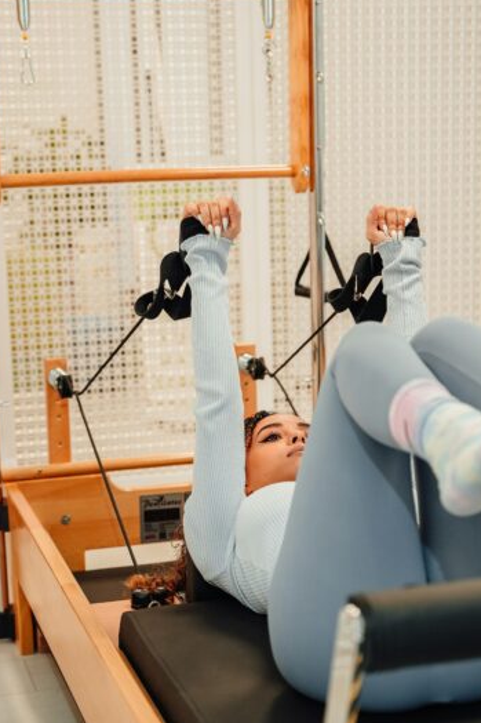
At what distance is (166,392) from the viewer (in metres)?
4.49

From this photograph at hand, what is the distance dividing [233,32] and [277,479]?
8.04 feet

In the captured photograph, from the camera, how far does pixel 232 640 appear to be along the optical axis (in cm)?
210

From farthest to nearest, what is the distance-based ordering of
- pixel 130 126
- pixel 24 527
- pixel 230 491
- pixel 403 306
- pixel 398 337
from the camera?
pixel 130 126 > pixel 24 527 > pixel 403 306 > pixel 230 491 > pixel 398 337

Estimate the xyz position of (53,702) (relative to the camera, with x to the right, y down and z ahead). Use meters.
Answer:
(-0.42, 0.77, 2.96)

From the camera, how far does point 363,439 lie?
172cm

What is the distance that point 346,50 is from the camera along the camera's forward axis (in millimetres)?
4468

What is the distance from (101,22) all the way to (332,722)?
3.48 metres

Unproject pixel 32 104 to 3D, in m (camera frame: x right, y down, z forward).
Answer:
(-0.67, -0.82, 4.29)

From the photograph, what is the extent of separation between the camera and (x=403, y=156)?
15.0ft

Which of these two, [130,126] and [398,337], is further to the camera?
[130,126]

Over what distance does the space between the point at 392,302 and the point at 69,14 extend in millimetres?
2124

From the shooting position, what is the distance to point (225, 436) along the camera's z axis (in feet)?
7.14

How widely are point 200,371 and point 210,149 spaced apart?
238 centimetres

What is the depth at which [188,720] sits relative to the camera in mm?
1828

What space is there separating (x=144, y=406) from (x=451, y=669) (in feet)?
9.32

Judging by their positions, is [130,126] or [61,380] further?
[130,126]

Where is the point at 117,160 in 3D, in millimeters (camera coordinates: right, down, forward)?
(-406, -663, 4427)

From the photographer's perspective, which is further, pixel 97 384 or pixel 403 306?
pixel 97 384

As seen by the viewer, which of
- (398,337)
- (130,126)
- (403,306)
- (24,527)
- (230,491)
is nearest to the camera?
(398,337)

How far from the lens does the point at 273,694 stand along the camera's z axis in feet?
6.07

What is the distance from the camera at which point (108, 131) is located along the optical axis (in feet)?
14.4

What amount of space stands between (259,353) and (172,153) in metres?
0.73
